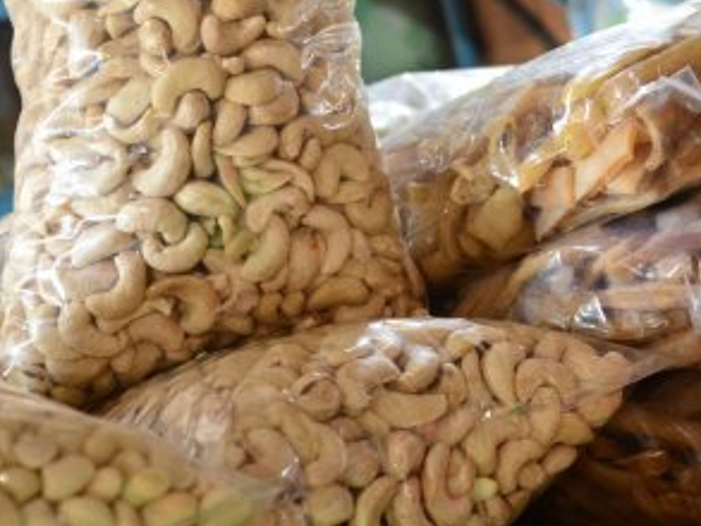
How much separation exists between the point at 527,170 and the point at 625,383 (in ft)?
0.52

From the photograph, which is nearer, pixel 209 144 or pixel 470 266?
pixel 209 144

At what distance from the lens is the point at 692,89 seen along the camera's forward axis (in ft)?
2.59

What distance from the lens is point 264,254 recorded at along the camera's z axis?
2.49 ft

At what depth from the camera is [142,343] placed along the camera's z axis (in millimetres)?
772

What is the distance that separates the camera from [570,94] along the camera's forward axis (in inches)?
32.1

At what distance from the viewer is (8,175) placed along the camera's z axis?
12.5 ft

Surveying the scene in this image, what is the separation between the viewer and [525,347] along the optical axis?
74 cm

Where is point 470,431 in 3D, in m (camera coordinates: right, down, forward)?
(0.06, 0.09, 0.70)

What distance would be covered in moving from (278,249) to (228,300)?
4cm

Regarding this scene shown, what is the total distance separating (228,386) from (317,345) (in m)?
0.06

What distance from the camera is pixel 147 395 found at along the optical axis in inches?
29.0

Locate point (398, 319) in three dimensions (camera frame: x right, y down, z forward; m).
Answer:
(0.03, 0.03, 0.78)

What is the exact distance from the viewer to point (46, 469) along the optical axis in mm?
567

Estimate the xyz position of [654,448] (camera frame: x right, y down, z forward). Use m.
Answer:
(0.19, 0.11, 0.79)

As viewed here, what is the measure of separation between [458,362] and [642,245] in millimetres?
160

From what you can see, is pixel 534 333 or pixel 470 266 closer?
pixel 534 333

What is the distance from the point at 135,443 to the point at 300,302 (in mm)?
209

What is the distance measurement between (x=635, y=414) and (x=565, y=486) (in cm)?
8

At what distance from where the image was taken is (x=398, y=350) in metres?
0.72
